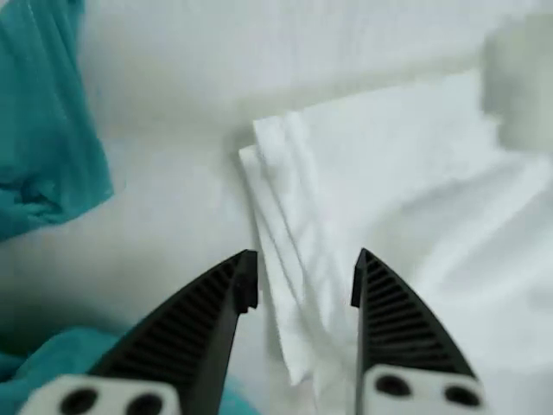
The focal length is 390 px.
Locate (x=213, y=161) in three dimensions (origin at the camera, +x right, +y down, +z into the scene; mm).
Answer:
(-26, -20, 165)

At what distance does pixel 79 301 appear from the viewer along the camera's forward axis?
0.627 feet

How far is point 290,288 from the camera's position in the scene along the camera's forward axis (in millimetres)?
186

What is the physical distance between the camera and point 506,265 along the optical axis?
0.179m

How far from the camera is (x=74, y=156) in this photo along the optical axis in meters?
0.154

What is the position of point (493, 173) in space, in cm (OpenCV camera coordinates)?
(9.1, -1.5, 16.3)

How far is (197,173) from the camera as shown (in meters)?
0.167

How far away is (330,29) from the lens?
14.7 cm

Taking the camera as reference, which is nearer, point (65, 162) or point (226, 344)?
point (226, 344)

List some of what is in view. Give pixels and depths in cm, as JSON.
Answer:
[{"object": "teal shirt", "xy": [42, 130], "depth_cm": 15.1}]

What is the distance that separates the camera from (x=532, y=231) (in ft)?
0.566

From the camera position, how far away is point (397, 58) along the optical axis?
0.490 feet

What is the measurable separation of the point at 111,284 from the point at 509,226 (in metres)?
0.184

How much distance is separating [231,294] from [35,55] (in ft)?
0.379

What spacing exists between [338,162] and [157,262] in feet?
0.310

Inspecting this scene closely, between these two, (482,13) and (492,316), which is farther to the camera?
(492,316)

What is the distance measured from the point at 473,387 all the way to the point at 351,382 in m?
0.144

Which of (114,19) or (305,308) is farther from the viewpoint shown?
(305,308)
